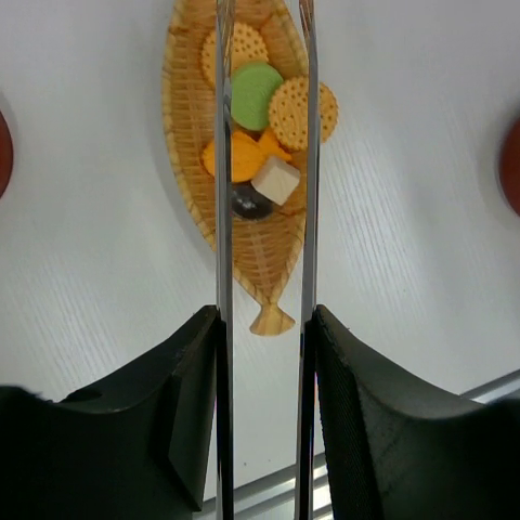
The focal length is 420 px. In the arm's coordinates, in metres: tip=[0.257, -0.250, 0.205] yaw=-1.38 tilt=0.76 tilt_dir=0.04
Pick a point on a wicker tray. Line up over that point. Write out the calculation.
Wicker tray: at (269, 244)
Spot straight below the gripper: (235, 262)
Gap right in the picture ~ 0.026 m
Gap up in the picture ~ 0.011 m
Picture right, in the arm's axes = (cos(yaw), sin(yaw)) = (cos(-1.38), sin(-1.38)) = (0.190, -0.982)
Picture up, in the arm's axes = (-sin(yaw), cos(yaw)) = (0.982, 0.190)
Move = gap right * picture right + gap up * picture up = 0.026 * (0.190, -0.982) + 0.011 * (0.982, 0.190) = (0.016, -0.023) m
Target = tip + move = (0.257, -0.250) + (0.016, -0.023) = (0.273, -0.273) m
Distance to move = sqrt(0.016**2 + (-0.023)**2) = 0.028 m
Lined up to begin with (within 0.02 m)? 0.028 >= 0.02, so no
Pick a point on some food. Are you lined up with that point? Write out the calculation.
Food: at (257, 80)
Spot straight below the gripper: (235, 262)
Gap right in the picture ~ 0.017 m
Gap up in the picture ~ 0.126 m
Picture right, in the arm's axes = (cos(yaw), sin(yaw)) = (cos(-1.38), sin(-1.38)) = (0.190, -0.982)
Picture up, in the arm's axes = (-sin(yaw), cos(yaw)) = (0.982, 0.190)
Move = gap right * picture right + gap up * picture up = 0.017 * (0.190, -0.982) + 0.126 * (0.982, 0.190) = (0.127, 0.007) m
Target = tip + move = (0.257, -0.250) + (0.127, 0.007) = (0.384, -0.243) m
Distance to move = sqrt(0.127**2 + 0.007**2) = 0.127 m
Lined up (within 0.02 m)? 0.127 >= 0.02, so no
